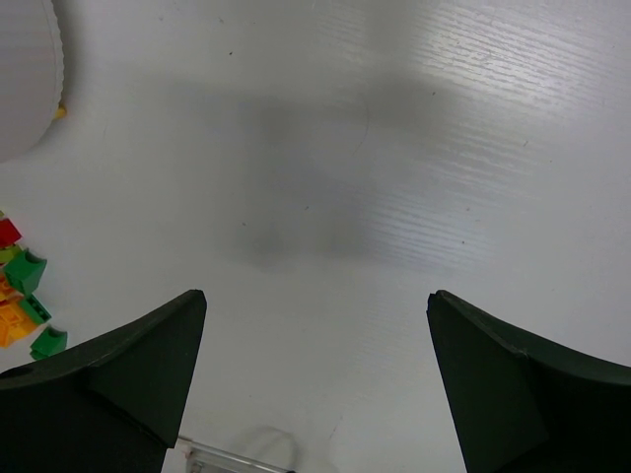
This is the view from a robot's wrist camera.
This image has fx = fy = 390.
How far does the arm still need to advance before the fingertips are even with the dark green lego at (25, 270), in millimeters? About 81 millimeters along the axis.
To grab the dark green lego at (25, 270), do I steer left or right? It's left for the dark green lego at (25, 270).
